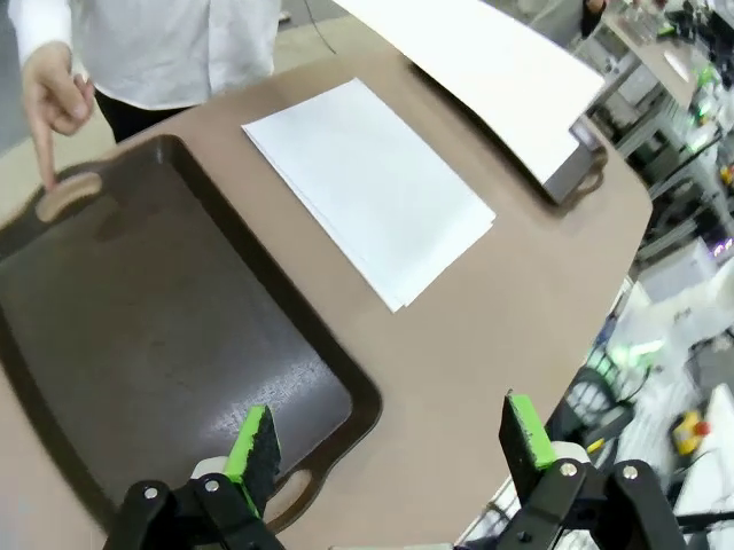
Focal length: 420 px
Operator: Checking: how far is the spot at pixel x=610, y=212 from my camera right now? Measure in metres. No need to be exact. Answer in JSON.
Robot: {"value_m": 0.70}
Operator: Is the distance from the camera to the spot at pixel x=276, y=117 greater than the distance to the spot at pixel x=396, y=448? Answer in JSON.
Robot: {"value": true}
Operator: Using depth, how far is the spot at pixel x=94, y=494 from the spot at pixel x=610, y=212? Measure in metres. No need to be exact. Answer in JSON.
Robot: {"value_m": 0.89}
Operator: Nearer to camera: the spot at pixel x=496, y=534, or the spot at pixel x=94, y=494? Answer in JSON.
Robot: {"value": "spot at pixel x=94, y=494"}
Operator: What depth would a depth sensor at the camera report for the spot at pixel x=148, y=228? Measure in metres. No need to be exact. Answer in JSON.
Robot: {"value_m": 0.40}
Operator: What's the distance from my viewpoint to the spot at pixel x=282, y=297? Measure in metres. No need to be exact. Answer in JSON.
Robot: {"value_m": 0.41}
